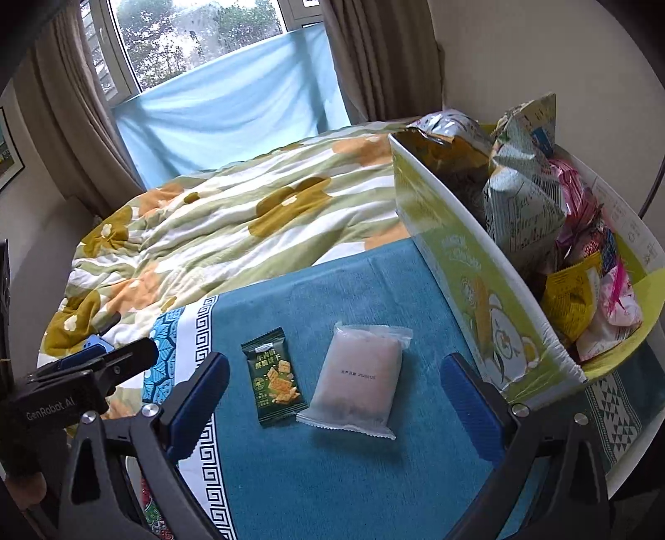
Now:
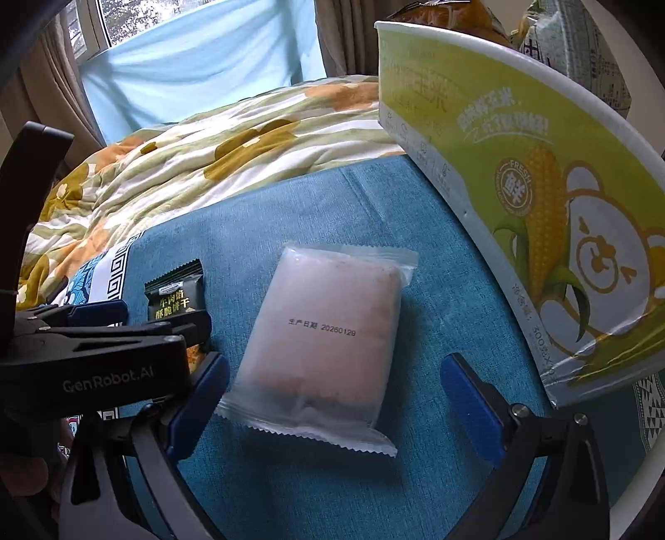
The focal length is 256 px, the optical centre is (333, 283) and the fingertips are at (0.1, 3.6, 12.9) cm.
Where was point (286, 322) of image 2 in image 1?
[340, 372]
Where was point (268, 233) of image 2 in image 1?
[321, 310]
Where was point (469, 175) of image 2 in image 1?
[448, 277]
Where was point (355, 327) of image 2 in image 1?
[375, 374]
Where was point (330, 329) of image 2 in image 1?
[362, 375]
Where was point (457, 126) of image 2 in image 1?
[441, 245]
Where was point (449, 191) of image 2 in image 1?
[440, 280]
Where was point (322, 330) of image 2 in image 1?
[358, 376]
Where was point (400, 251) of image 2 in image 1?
[402, 330]
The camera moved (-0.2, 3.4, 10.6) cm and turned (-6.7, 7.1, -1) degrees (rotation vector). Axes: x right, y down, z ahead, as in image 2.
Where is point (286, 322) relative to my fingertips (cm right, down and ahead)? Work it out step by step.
Match in image 1: (340, 372)
Lens distortion: small
With the camera's turn undone = (340, 372) rotated by (6.7, -7.1, 1) degrees = (307, 340)
Parallax in x = 307 - 286 = 21 px
Pixels from centre = 307 - 333 = -26 px
Depth = (focal length * move right - pixels from centre * move ahead) / parallax = (256 * (-0.2) - (-26) * 10.6) / 21 = (-51.2 - (-275.6)) / 21 = 224.4 / 21 = 10.7 cm
Right of the camera = (x - centre x) * depth / focal length = (286 - 333) * 10.7 / 256 = -2.0 cm
Down from the camera = (y - centre y) * depth / focal length = (322 - 283) * 10.7 / 256 = 1.6 cm
Offset = (right, down, depth) - fingertips = (-2.0, 1.6, 10.7) - (0.1, 3.6, 12.9) = (-2.1, -2.0, -2.2) cm
Between the fingers? no
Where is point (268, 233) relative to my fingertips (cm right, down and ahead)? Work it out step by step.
Match in image 1: (321, 310)
Lens distortion: small
With the camera's turn undone = (321, 310) rotated by (6.7, -7.1, 1) degrees = (289, 280)
Parallax in y = 280 - 233 = 47 px
Pixels from centre = 280 - 283 = -3 px
Depth = (focal length * move down - pixels from centre * move ahead) / parallax = (256 * 3.4 - (-3) * 10.6) / 47 = (870.4 - (-31.8)) / 47 = 902.2 / 47 = 19.2 cm
Right of the camera ≈ -5.0 cm
Down from the camera ≈ -3.9 cm
Offset = (right, down, depth) - fingertips = (-5.0, -3.9, 19.2) - (0.1, 3.6, 12.9) = (-5.1, -7.5, 6.3) cm
Between the fingers? no
